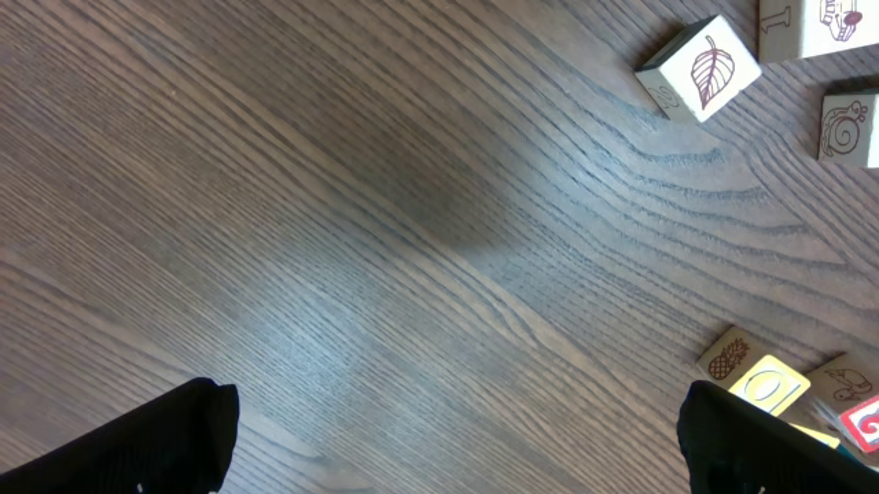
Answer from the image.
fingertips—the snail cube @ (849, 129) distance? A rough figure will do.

The gap is 9 in.

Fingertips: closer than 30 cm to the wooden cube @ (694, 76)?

Yes.

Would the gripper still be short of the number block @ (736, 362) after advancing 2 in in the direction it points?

Yes.

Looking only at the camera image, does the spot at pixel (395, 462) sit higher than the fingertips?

No.

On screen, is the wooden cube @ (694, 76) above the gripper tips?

Yes.

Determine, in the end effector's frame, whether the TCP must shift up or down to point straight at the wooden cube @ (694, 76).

In the gripper's own frame, the vertical direction toward the wooden cube @ (694, 76) is up.

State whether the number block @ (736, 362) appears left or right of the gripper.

The answer is right.

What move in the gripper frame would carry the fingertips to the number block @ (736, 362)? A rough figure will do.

Shift 6 in right, 3 in down and 4 in forward.

